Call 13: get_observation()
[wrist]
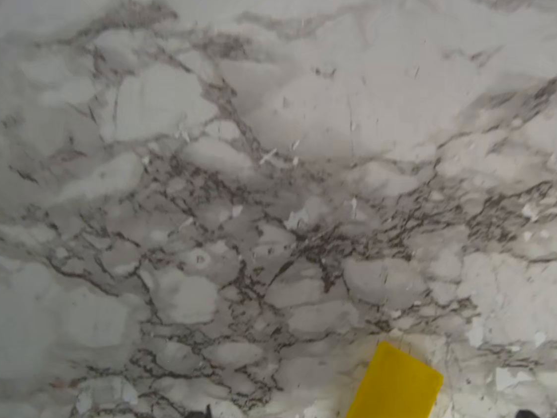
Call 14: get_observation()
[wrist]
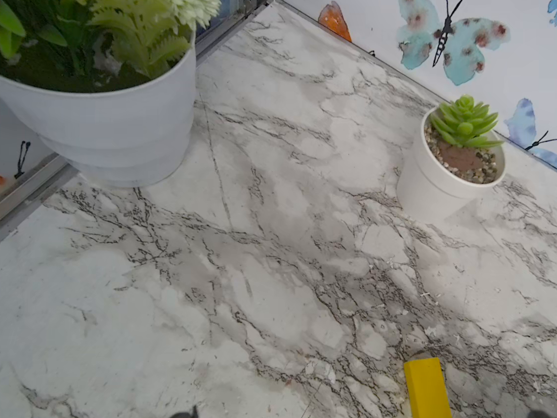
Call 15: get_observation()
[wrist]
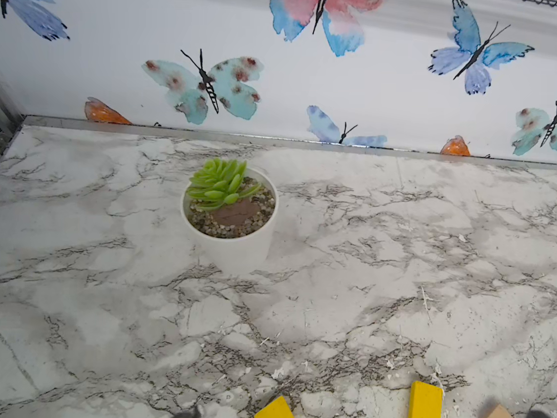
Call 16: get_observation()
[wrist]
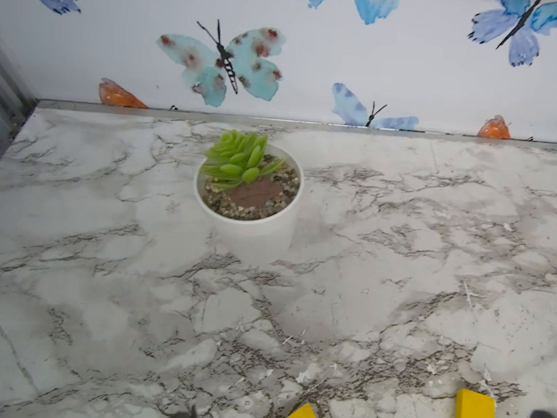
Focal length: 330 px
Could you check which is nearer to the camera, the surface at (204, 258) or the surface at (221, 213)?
surface at (221, 213)

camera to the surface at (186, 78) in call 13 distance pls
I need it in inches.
7.8

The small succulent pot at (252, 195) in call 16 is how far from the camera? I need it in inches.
11.6

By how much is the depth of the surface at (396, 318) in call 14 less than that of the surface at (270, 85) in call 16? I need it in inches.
7.3

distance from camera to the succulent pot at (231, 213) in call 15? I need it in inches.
13.5

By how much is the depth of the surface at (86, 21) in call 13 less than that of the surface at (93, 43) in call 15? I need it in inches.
10.5

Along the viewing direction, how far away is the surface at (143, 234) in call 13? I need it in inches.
7.1

